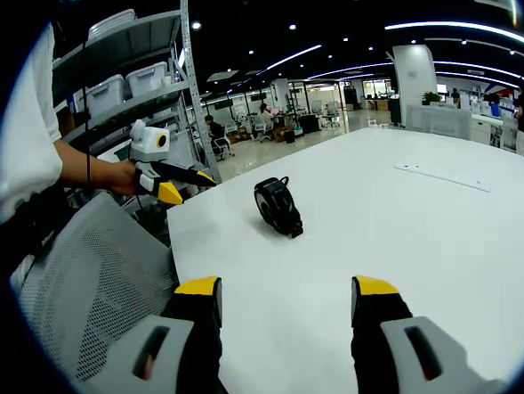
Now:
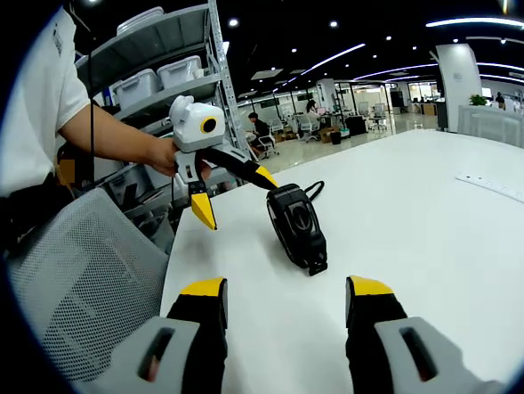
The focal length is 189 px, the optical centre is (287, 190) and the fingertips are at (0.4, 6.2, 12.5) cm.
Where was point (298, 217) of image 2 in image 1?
[282, 198]
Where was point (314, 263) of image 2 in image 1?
[294, 229]
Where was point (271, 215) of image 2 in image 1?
[259, 201]
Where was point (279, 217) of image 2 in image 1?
[268, 200]
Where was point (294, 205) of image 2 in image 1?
[278, 191]
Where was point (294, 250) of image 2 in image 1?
[280, 220]
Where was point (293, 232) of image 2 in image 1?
[278, 208]
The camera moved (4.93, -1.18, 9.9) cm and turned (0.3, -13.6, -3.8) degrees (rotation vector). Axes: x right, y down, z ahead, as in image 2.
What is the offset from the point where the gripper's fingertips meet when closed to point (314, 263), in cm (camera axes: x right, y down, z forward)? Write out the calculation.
Match in image 1: (294, 229)
Lens distortion: too large to triangulate
Depth by eye ≈ 19.5 cm
Right of the camera ≈ 3.0 cm
Down from the camera ≈ 8.0 cm
From the fingertips = (right, down, depth) − fingertips = (3.0, 8.0, 19.5) − (0.4, 6.2, 12.5) = (2.6, 1.8, 7.0) cm
Would the fingertips close on that exact spot? no
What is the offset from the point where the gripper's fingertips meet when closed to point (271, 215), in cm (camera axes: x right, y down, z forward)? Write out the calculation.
Match in image 1: (259, 201)
Lens distortion: small
Corrected for the turn = (259, 201) rotated by (-0.3, 13.6, 3.8) degrees = (303, 202)
Disparity in x = 303 − 271 = 32 px
Pixels from centre = 303 − 287 = 16 px
Depth = (focal length × move right − pixels from centre × move ahead) ÷ disparity = (189 × 4.93 − 16 × 9.9) ÷ 32 = (931.77 − 158.4) ÷ 32 = 773.37 ÷ 32 = 24.2 cm
Right of the camera = (x − centre x) × depth ÷ focal length = (271 − 287) × 24.2 ÷ 189 = -2.0 cm
Down from the camera = (y − centre y) × depth ÷ focal length = (215 − 190) × 24.2 ÷ 189 = 3.2 cm
From the fingertips = (right, down, depth) − fingertips = (-2.0, 3.2, 24.2) − (0.4, 6.2, 12.5) = (-2.4, -3.0, 11.7) cm
Would the fingertips close on that exact spot? no
